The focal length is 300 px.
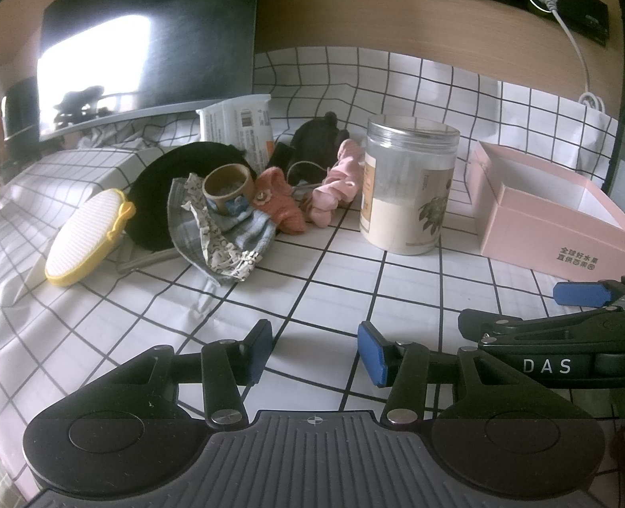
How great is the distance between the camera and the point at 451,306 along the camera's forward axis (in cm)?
18.9

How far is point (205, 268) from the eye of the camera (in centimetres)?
20.0

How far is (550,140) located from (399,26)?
0.272 metres

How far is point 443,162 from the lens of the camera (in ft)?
0.611

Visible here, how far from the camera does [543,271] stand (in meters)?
0.198

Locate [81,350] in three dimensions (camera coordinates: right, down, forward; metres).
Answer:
(-0.169, 0.069, 0.161)

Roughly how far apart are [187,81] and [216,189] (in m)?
0.230

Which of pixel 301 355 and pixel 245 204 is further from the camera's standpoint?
pixel 245 204

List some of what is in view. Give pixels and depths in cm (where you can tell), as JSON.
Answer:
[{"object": "cardboard tape roll", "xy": [228, 187]}, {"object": "patterned strip", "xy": [222, 238], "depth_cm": 21.6}, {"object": "open pink box", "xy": [552, 218], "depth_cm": 17.6}, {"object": "clear plastic jar", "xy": [408, 183]}, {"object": "monitor", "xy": [134, 55], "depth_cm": 34.1}, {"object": "yellow-rimmed brush", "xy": [86, 234]}]

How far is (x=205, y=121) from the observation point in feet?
0.957

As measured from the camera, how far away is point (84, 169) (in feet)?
1.067

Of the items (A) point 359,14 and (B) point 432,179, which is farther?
(A) point 359,14

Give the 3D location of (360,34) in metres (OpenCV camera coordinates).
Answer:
(0.070, -0.322, 0.347)

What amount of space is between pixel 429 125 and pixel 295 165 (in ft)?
0.467

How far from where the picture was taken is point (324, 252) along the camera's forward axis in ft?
0.784

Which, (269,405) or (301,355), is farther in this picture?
(301,355)

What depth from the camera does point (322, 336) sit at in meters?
0.176

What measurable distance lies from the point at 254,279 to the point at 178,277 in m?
0.063
